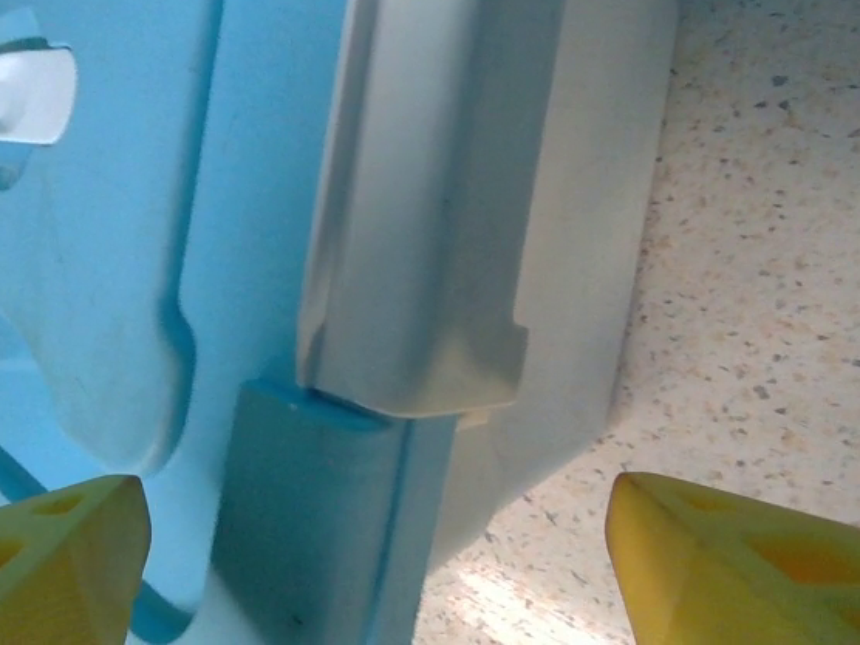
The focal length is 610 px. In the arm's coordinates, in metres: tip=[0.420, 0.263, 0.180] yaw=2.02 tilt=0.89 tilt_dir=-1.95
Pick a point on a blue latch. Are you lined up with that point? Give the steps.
Blue latch: pixel (311, 506)
Where the gripper would land if lowered straight down: (376, 504)
Gap right in the picture ≈ 0.001 m
Gap up in the picture ≈ 0.003 m
Picture right, in the arm's axes = (cos(yaw), sin(yaw)) = (cos(2.02), sin(2.02)) = (-0.434, 0.901)
Picture up, in the arm's axes = (-sin(yaw), cos(yaw)) = (-0.901, -0.434)
Move = gap right × picture right + gap up × picture up = 0.001 × (-0.434, 0.901) + 0.003 × (-0.901, -0.434) = (-0.003, 0.000) m
Goal = tip + move = (0.420, 0.263) + (-0.003, 0.000) = (0.417, 0.263) m
Length of the move = √((-0.003)² + 0.000²) = 0.003 m
Lined up (within 0.02 m)? 0.003 < 0.02, so yes
